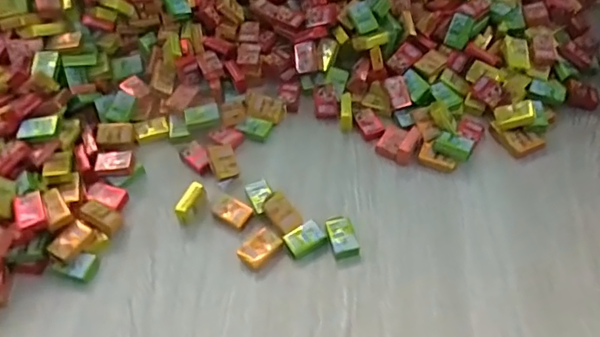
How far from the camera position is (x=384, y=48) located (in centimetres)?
42.5

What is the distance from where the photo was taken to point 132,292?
0.326m

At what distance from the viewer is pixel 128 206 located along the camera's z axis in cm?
36.5

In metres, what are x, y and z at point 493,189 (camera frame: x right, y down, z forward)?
(0.137, 0.015, 0.362)

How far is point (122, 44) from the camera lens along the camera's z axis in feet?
1.426

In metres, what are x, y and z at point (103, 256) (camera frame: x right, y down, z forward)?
(-0.129, 0.058, 0.339)

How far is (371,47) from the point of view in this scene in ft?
1.326

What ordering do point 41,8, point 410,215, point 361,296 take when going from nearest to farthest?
1. point 361,296
2. point 410,215
3. point 41,8

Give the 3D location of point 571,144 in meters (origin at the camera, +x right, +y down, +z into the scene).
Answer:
(0.204, -0.018, 0.387)

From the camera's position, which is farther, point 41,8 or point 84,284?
point 41,8

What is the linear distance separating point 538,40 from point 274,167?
0.792 ft

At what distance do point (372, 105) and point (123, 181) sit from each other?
0.644ft

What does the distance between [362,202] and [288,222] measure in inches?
2.19

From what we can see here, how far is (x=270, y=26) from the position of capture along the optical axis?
1.470 feet

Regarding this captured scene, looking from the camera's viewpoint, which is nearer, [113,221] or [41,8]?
[113,221]

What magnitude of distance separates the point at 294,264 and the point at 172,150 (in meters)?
0.136

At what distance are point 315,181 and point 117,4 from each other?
21.6 centimetres

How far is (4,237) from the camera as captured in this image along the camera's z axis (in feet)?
1.040

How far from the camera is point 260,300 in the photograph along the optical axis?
1.049 feet

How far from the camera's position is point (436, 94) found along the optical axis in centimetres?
39.8

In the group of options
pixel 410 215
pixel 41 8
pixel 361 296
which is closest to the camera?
pixel 361 296

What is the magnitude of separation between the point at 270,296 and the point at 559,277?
181 mm
